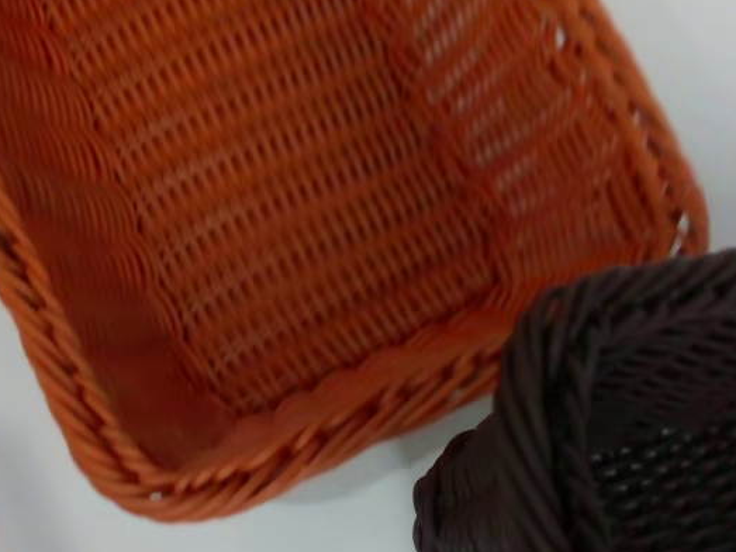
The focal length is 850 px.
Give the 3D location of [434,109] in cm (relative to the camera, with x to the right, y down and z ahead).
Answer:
(2.6, -6.5, 33.5)

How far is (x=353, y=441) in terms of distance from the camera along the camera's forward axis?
22.6 centimetres

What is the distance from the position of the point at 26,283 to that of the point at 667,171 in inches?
7.66

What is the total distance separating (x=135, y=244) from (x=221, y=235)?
3.2 centimetres

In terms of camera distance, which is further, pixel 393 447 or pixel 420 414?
pixel 393 447

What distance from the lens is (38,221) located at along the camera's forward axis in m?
0.261

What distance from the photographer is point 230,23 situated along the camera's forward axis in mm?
343

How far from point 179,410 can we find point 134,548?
2.41 inches

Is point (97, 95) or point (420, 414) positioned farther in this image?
point (97, 95)

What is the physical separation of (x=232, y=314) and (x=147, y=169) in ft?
0.215

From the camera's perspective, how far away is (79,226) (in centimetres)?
28.9

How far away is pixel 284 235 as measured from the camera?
1.063 ft

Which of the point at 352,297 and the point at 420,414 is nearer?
the point at 420,414

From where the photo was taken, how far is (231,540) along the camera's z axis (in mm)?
308

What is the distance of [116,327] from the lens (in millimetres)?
276

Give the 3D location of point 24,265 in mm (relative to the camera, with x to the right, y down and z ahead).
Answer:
(-97, -3, 241)

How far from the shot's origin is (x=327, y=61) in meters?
0.342
